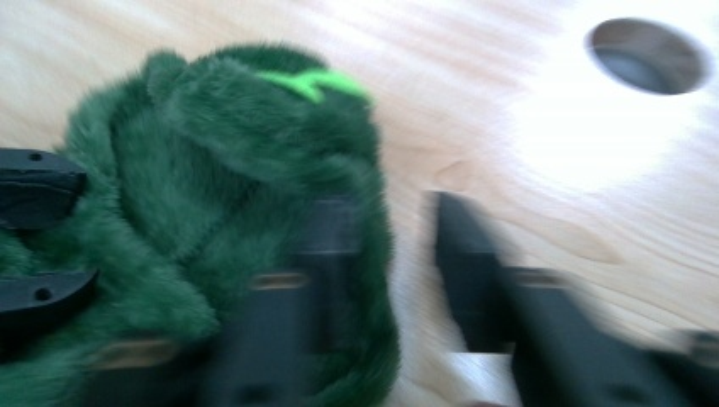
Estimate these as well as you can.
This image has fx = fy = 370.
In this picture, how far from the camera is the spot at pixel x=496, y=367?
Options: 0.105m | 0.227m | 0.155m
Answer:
0.105m
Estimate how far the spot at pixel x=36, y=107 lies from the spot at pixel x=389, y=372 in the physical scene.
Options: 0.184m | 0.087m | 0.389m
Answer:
0.184m
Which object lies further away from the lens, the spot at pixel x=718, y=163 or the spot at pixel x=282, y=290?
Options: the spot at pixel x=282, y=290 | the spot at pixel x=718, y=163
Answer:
the spot at pixel x=718, y=163
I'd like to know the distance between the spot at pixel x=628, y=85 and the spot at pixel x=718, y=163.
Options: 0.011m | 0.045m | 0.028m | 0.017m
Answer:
0.045m
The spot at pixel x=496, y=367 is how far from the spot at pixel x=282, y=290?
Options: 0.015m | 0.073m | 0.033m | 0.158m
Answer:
0.073m
